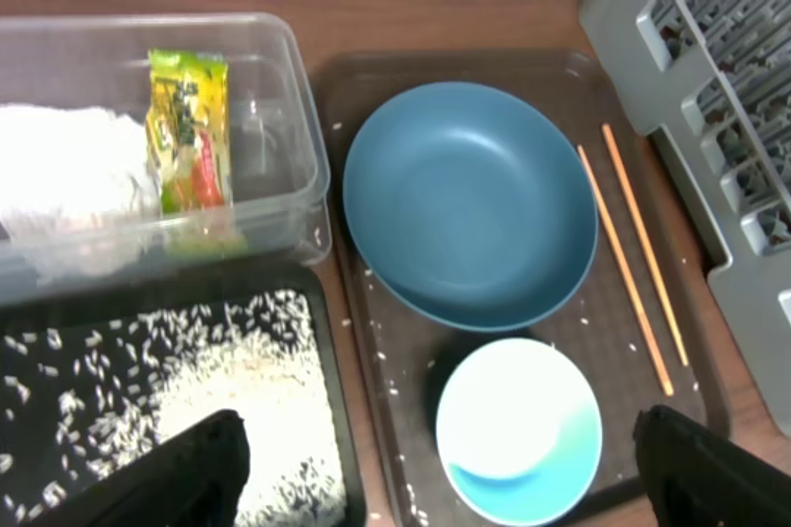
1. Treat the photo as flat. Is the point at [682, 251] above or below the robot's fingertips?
above
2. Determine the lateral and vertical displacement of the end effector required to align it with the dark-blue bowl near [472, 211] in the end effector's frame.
0.028 m to the right; 0.065 m down
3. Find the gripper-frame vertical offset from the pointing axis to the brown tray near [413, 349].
0.143 m down
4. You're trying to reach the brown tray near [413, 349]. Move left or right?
left
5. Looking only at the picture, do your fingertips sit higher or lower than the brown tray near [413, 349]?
lower
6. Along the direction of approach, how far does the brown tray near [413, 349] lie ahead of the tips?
0.224 m
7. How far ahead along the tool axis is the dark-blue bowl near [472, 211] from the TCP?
0.309 m
